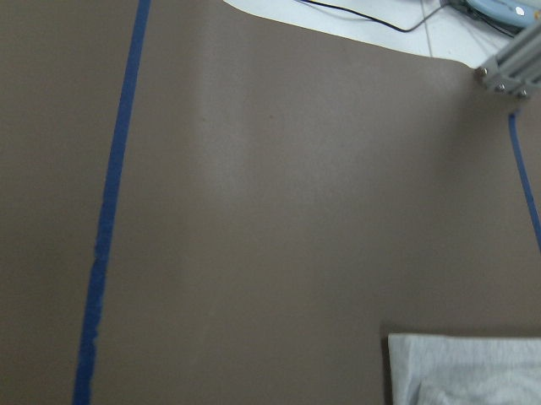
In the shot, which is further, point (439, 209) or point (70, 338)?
point (439, 209)

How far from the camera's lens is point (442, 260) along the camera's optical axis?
34.6 centimetres

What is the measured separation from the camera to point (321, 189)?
0.343 m

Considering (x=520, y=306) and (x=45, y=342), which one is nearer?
(x=45, y=342)

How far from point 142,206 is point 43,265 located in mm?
76

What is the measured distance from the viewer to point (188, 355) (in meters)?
0.267

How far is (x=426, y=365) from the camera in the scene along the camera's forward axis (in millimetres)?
301

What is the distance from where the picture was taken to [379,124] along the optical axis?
38.8cm

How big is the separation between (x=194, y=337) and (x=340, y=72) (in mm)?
288

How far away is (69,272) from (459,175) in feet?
1.161

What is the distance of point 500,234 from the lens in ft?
1.226

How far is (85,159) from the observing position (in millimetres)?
298

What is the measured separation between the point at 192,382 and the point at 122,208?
13.2 centimetres

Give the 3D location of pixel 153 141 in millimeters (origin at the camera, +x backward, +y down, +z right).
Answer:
(-318, -51, -95)

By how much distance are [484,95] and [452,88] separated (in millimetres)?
42

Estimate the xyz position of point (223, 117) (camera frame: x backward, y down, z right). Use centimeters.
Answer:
(-34.4, -7.6, -4.1)

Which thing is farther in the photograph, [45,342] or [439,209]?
[439,209]

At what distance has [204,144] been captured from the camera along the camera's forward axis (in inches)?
12.96

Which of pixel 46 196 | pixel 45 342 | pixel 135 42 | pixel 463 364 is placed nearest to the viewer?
pixel 45 342

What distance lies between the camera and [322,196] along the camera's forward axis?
0.340 metres

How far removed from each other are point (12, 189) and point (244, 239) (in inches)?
6.66

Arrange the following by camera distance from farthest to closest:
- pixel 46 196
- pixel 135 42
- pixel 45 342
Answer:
pixel 135 42
pixel 46 196
pixel 45 342

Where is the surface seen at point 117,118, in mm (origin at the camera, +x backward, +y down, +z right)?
(-317, -70, -123)
